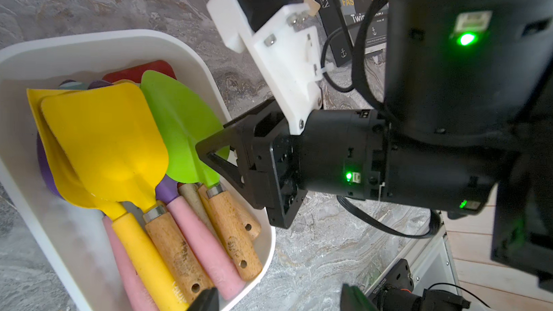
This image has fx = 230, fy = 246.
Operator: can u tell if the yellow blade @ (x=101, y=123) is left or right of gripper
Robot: Pretty sure it's left.
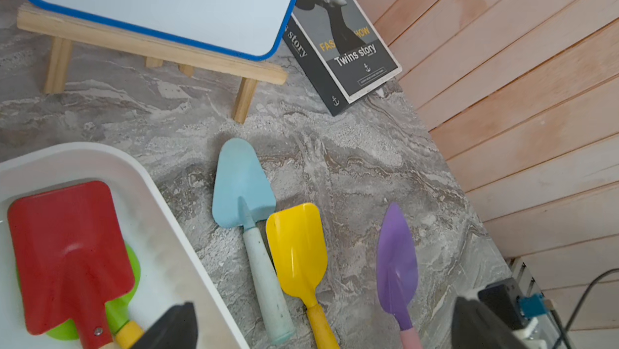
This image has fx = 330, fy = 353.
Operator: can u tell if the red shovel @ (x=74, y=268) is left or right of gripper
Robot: Pretty sure it's left.
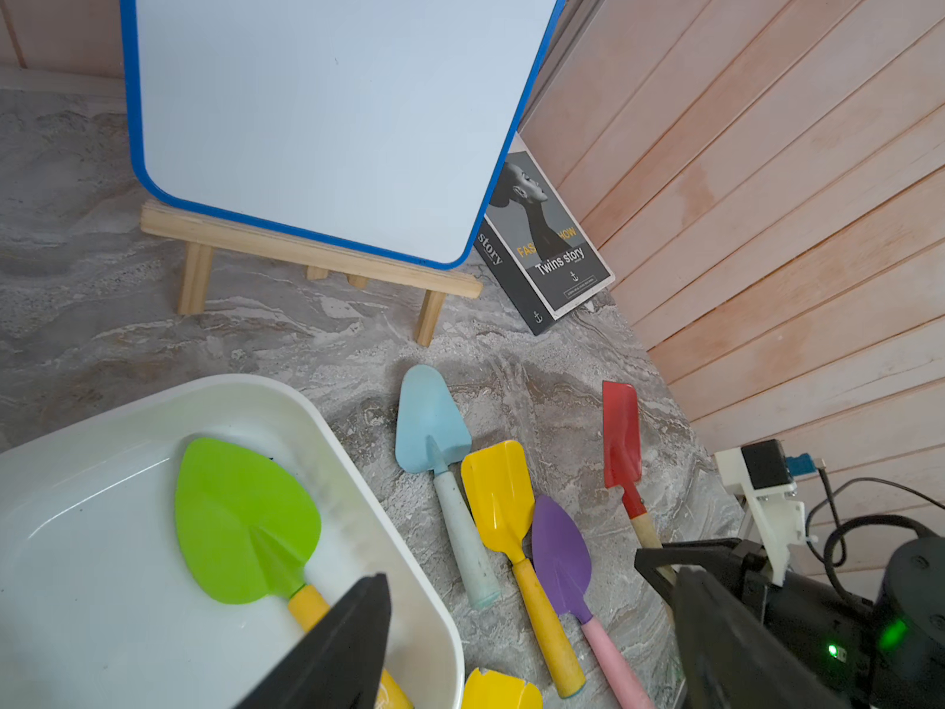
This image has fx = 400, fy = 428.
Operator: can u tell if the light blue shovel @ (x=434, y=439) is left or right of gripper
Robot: Pretty sure it's left.
